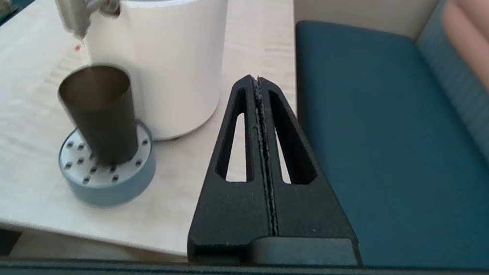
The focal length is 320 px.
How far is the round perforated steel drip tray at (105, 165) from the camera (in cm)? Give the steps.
Real span ≈ 11.6 cm
Endpoints: (61, 171), (154, 160)
Apparent span = sqrt((154 - 61)^2 + (171 - 160)^2) = 94 px
Distance = focal length * real span / apparent span = 320 * 11.6 / 94 = 39.5 cm
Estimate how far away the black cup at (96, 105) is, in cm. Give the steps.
Real span ≈ 12.6 cm
Endpoints: (91, 66), (105, 165)
Apparent span = sqrt((105 - 91)^2 + (165 - 66)^2) = 100 px
Distance = focal length * real span / apparent span = 320 * 12.6 / 100 = 40.3 cm
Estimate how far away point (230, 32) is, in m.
0.749
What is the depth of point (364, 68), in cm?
117.6
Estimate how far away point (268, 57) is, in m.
0.689
